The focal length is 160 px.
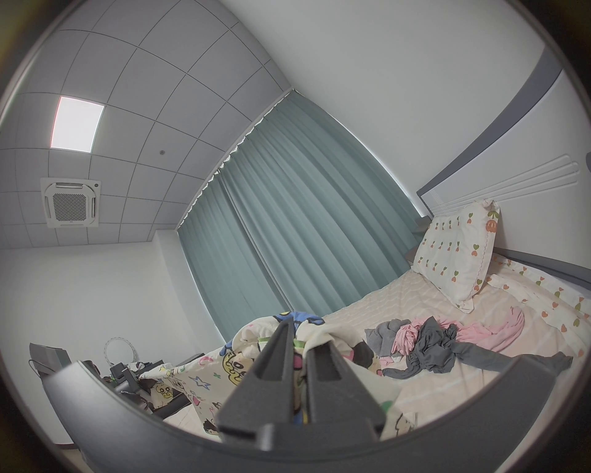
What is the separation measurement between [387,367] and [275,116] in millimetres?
2611

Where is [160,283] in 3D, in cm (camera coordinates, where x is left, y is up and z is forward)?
(254.3, -88.5, 237.9)

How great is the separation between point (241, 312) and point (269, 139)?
8.118 ft

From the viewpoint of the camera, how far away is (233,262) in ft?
7.186

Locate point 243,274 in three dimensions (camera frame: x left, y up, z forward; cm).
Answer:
(70.8, -52.0, 211.0)

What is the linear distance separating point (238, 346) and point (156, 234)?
3.596 m

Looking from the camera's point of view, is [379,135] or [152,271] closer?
[379,135]

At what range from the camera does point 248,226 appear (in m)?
2.042

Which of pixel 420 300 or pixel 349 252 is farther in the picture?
pixel 349 252

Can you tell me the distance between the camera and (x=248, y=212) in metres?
2.033

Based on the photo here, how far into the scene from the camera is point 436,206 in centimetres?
80.7

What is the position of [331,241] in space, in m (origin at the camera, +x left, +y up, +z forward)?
(-0.372, -0.049, 1.602)

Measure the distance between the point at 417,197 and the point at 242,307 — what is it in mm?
2468

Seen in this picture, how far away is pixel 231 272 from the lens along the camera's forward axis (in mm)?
2217

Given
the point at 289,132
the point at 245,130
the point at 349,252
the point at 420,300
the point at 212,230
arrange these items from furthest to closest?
1. the point at 212,230
2. the point at 245,130
3. the point at 289,132
4. the point at 349,252
5. the point at 420,300

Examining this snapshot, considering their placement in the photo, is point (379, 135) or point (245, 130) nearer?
point (379, 135)

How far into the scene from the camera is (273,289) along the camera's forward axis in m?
1.912

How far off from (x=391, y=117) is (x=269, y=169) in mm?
1521

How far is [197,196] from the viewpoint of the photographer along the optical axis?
100.24 inches

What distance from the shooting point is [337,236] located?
61.94 inches

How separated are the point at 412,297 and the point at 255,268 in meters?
1.753

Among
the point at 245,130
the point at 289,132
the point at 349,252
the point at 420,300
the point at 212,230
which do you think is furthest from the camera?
the point at 212,230

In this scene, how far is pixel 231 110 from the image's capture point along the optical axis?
63.69 inches
